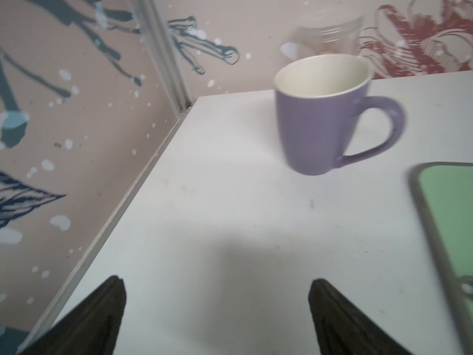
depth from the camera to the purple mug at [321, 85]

0.219 meters

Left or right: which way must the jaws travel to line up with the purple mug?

right

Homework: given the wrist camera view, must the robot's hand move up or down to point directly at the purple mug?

up

